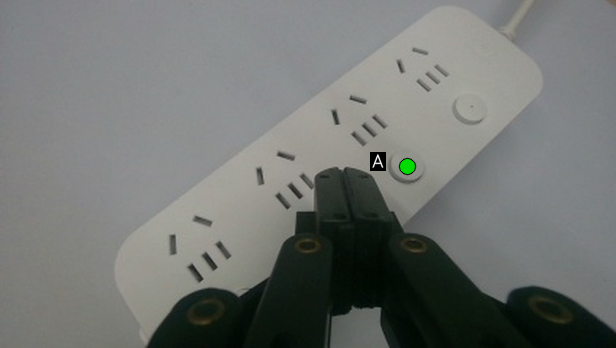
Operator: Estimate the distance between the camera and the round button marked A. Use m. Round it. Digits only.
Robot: 0.13
